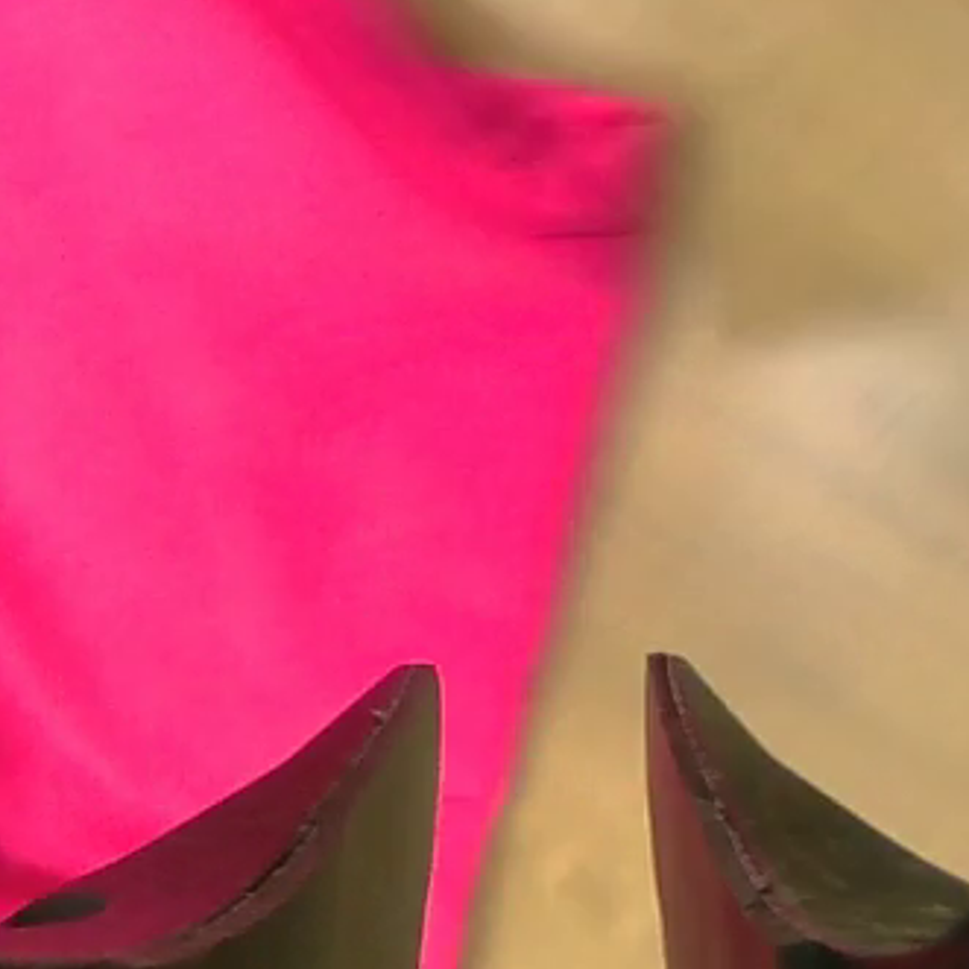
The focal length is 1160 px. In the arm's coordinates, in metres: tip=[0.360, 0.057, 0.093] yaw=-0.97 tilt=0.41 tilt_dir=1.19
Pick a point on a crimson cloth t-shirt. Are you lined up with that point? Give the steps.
Crimson cloth t-shirt: pixel (127, 335)
Going straight down, the gripper lands at: (637, 457)
Gap right in the image ≈ -0.092 m
Gap up in the image ≈ 0.018 m
Image right, in the arm's axes = (cos(yaw), sin(yaw)) = (cos(-0.97), sin(-0.97)) = (0.565, -0.825)
Image up, in the arm's axes = (-sin(yaw), cos(yaw)) = (0.825, 0.565)
Move = gap right × image right + gap up × image up = -0.092 × (0.565, -0.825) + 0.018 × (0.825, 0.565) = (-0.037, 0.086) m
Goal = tip + move = (0.360, 0.057) + (-0.037, 0.086) = (0.323, 0.143) m
Length of the move = √((-0.037)² + 0.086²) = 0.094 m
Lined up (within 0.02 m)? 0.094 ≥ 0.02, so no
